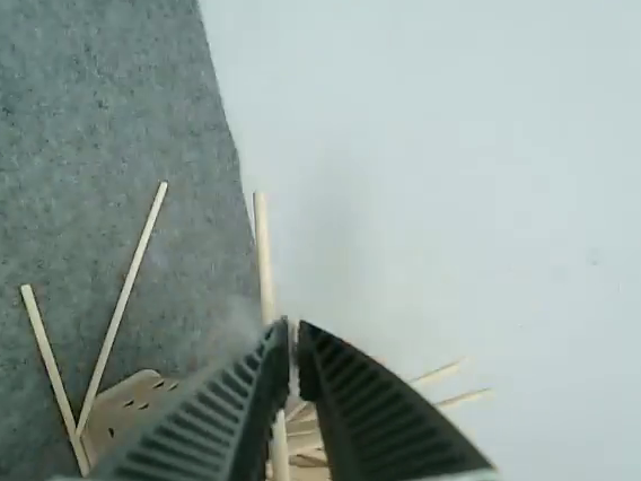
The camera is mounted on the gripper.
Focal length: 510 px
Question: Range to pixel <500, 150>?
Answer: It's roughly 38cm from the lens.

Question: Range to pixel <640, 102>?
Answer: It's roughly 33cm from the lens.

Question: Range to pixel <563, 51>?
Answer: It's roughly 34cm from the lens.

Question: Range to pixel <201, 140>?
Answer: It's roughly 45cm from the lens.

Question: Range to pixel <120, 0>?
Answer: It's roughly 39cm from the lens.

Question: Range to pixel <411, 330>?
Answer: It's roughly 46cm from the lens.

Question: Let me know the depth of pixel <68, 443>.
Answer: About 34cm.

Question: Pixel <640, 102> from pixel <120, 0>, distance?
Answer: Around 37cm, point to point.

